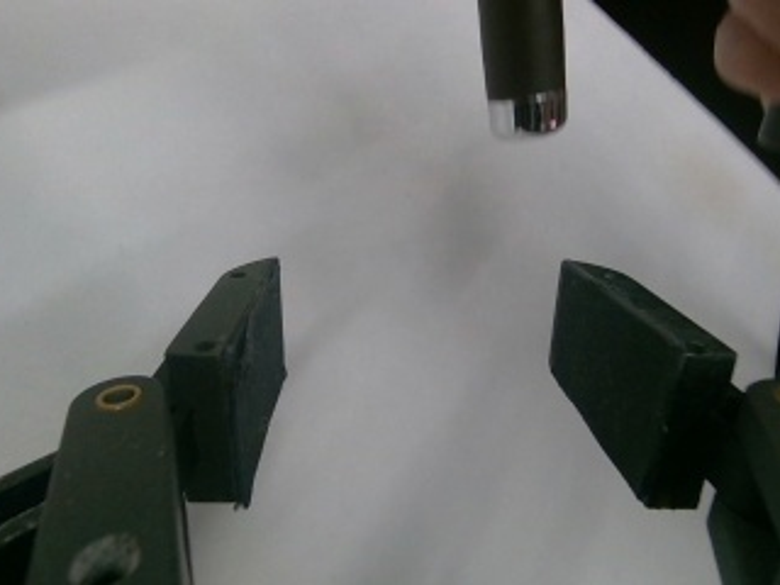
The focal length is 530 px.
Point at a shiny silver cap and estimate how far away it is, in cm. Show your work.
Position in the image: (532, 115)
Endpoints: (490, 121), (567, 109)
Apparent span = √((567 − 490)² + (121 − 109)²) = 78 px
True span ≈ 2.0 cm
Depth = focal length × true span / apparent span = 530 × 2.0 / 78 = 13.6 cm
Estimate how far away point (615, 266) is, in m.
0.24
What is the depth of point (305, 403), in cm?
14.5
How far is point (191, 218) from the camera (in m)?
0.15
